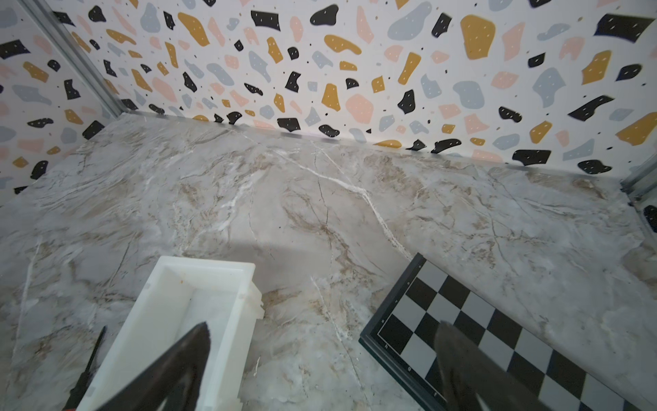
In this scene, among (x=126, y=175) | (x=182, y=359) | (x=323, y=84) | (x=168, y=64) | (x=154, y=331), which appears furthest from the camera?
(x=168, y=64)

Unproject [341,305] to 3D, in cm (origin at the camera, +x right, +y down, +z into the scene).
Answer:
(2.3, 12.5, 30.6)

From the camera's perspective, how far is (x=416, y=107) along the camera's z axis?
433mm

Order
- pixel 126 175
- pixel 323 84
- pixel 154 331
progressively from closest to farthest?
pixel 154 331 → pixel 323 84 → pixel 126 175

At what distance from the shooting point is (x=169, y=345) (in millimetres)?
286

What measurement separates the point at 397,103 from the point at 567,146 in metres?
0.300

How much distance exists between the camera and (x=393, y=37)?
36.7 cm

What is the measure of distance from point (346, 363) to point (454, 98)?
0.421 metres

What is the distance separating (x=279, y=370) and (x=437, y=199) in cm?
33.6

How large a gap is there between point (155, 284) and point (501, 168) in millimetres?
560

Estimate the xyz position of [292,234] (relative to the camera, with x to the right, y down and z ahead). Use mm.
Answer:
(-52, 45, 375)

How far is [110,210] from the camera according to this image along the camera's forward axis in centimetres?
43.2

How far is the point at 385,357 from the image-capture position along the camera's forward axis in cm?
23.9

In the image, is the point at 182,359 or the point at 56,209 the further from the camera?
the point at 56,209

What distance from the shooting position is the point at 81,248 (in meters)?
0.386

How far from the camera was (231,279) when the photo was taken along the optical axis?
28.2 centimetres

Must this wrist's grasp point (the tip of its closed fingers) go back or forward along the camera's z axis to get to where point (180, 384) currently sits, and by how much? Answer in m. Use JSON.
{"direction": "back", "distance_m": 0.018}

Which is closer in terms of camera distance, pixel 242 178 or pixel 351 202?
pixel 351 202

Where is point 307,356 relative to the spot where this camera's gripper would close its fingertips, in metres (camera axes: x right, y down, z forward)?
(-0.021, 0.119, 0.180)

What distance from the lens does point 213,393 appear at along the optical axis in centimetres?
19.6

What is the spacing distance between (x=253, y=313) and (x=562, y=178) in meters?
0.540

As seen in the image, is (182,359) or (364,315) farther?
(364,315)

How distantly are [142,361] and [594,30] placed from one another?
2.164ft

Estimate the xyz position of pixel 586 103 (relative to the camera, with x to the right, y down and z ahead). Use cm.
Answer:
(40.1, -14.3, 35.1)

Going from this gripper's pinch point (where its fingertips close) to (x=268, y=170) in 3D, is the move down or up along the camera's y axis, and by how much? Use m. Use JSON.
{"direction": "up", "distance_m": 0.114}

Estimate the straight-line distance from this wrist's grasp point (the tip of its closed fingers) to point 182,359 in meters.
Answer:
0.051

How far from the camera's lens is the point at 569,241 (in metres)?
0.333
